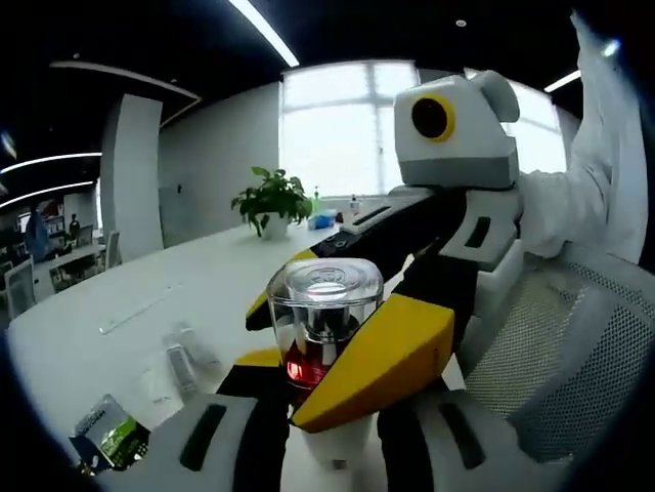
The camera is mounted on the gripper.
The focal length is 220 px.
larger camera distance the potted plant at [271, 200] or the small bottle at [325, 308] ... The potted plant
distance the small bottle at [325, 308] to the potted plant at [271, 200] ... 0.93 m
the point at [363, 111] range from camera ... 2.23 m
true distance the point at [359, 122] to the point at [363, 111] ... 0.16 m
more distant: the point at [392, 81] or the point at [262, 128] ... The point at [262, 128]
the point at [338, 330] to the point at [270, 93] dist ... 3.21 m
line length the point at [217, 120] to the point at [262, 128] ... 0.92 m
